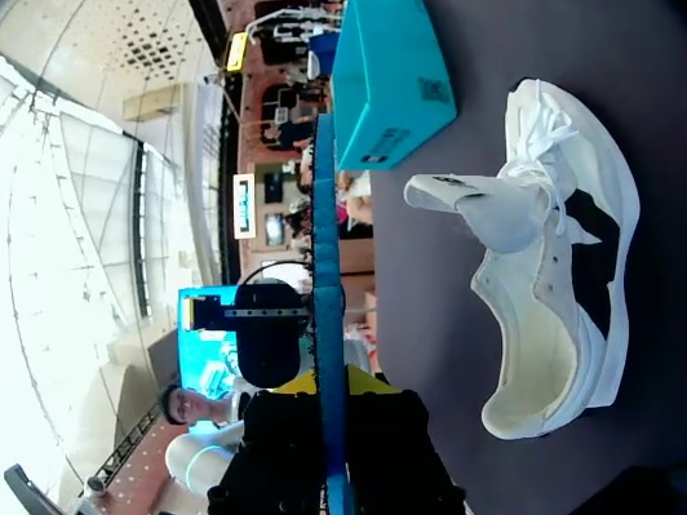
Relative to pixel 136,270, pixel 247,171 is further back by 1.67 m.
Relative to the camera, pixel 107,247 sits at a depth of 3.78 m.
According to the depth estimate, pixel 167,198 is 5.08 m from the camera.
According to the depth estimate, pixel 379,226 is 0.86 m from the camera.
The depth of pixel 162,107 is 4.43 m.
